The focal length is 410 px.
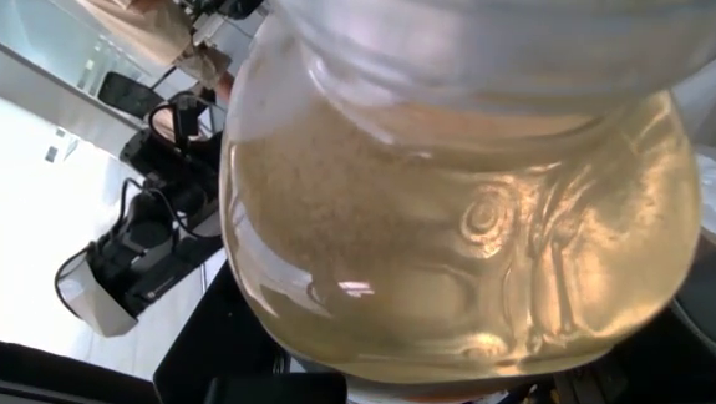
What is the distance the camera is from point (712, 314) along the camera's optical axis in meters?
0.904

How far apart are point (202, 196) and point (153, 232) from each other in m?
0.105

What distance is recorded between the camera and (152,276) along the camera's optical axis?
738 mm

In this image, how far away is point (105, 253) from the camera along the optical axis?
2.353ft

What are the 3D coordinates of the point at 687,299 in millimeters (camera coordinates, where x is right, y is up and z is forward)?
(797, -237, 945)

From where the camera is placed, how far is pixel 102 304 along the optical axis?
0.725 meters

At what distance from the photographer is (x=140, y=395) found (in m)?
0.342

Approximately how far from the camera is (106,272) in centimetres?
72.3

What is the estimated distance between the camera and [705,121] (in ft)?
1.543

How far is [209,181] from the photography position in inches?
27.06

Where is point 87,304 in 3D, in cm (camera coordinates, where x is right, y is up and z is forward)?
(-47.5, -18.0, 71.7)

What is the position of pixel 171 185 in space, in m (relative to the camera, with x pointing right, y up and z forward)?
(-0.310, 0.029, 0.674)

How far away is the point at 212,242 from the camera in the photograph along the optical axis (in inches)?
28.18
